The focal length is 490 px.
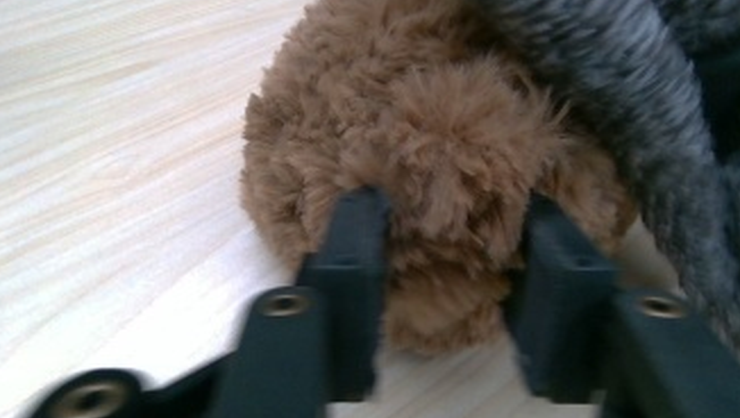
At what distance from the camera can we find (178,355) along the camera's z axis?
17.9 centimetres

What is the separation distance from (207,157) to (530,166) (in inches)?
6.92

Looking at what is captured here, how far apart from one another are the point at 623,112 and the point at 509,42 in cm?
3.1

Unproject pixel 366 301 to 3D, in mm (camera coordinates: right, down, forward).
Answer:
(0, 14, 74)

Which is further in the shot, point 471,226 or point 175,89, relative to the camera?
point 175,89

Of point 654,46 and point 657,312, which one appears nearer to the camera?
point 657,312

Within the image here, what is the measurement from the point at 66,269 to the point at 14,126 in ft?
0.299

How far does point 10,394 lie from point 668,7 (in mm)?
221

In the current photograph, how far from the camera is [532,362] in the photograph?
0.265 ft

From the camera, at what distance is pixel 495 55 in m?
0.096

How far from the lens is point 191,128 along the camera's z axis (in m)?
0.242

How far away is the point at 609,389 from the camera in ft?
0.230

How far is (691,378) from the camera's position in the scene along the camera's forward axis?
53mm

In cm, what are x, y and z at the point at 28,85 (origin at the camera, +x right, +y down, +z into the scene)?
(-17.3, -6.3, 25.8)

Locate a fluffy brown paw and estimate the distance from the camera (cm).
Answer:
(418,126), 9.4 cm

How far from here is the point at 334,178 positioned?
0.107 metres

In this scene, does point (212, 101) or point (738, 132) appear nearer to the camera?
point (738, 132)

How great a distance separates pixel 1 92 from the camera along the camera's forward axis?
0.838 feet
